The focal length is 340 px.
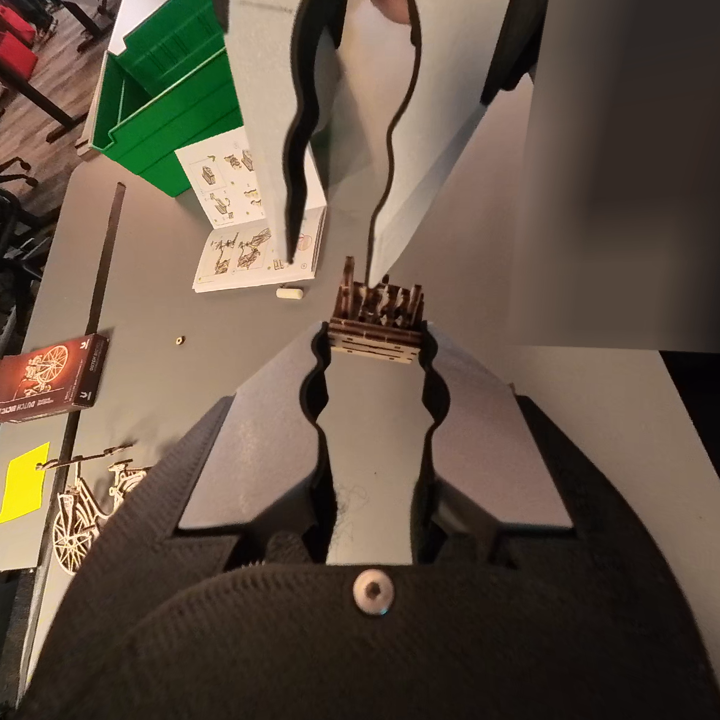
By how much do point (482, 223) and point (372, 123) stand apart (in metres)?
0.20

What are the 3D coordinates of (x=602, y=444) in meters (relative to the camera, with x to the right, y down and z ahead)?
(0.151, 0.052, 0.203)

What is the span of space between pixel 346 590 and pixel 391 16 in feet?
0.64

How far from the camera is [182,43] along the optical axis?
0.50m

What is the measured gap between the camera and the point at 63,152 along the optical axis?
2773 mm

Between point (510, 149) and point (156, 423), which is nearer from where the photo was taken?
point (510, 149)

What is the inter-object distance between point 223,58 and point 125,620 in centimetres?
47.9

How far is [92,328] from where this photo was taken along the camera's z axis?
19.23 inches

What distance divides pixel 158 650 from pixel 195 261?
0.46m

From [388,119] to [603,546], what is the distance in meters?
0.43

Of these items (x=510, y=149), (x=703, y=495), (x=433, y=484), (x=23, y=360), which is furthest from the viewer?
(x=23, y=360)

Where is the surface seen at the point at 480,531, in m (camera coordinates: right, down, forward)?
(0.023, 0.033, 0.064)

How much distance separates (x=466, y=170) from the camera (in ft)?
1.01

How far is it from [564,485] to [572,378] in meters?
0.18

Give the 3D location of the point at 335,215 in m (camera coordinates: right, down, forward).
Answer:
(-0.024, -0.152, 0.361)

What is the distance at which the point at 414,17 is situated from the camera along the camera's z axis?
89 millimetres

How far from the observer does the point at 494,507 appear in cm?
6.4

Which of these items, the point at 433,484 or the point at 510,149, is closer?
the point at 433,484

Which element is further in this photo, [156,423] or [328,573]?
[156,423]

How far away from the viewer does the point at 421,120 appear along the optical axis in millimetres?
96

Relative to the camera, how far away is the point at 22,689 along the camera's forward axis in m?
0.35

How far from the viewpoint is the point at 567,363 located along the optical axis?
0.22 meters

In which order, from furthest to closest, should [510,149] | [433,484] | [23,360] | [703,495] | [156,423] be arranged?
1. [23,360]
2. [156,423]
3. [510,149]
4. [703,495]
5. [433,484]
